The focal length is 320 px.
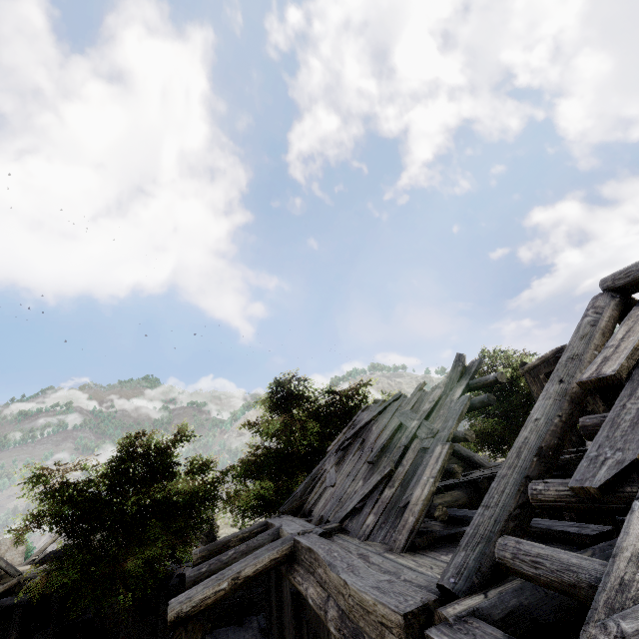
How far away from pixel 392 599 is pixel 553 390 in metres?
3.06

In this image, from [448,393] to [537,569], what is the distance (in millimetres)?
5596

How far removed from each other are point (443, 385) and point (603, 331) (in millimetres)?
3794

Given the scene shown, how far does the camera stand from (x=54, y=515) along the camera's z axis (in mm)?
14188

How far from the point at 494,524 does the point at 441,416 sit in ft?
12.5

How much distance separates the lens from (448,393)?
24.4 feet

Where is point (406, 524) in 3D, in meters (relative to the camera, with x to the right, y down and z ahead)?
(1.36, 3.19, 4.96)

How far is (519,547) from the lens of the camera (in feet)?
7.41

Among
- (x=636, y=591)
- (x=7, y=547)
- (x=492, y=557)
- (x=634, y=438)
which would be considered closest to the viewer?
(x=636, y=591)

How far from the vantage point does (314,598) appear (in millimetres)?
4918

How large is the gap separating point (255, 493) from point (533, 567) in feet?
47.3

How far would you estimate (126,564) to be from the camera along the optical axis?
12805mm

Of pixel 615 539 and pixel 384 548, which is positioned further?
pixel 384 548

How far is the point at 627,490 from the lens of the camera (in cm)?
209

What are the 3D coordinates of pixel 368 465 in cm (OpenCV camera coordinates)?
(126, 373, 814)

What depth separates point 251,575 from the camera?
19.9 feet

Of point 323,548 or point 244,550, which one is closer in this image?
point 323,548

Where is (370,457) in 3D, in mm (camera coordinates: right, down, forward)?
(1294, 3479, 8039)

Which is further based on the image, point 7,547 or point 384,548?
point 7,547

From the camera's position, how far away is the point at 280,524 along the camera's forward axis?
28.3 feet

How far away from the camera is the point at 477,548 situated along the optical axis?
2967 mm

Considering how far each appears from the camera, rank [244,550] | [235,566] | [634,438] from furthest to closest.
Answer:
[244,550]
[235,566]
[634,438]

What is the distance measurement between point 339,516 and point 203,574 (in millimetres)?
3672
